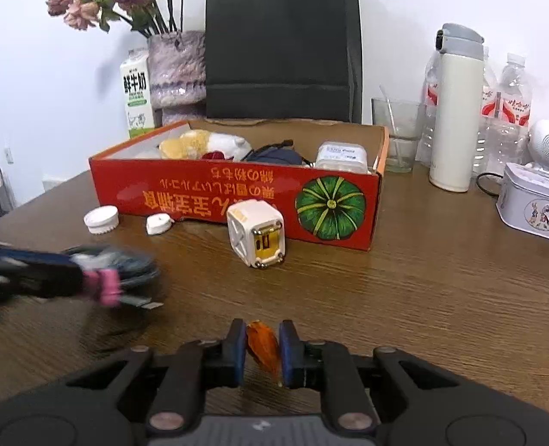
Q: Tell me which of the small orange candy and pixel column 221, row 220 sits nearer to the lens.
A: The small orange candy
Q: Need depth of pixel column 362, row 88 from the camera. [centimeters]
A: Roughly 51.0 cm
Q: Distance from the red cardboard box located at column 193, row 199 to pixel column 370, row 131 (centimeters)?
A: Roughly 26.5 cm
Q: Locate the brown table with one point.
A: column 434, row 307
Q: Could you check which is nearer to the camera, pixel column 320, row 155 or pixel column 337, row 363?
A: Pixel column 337, row 363
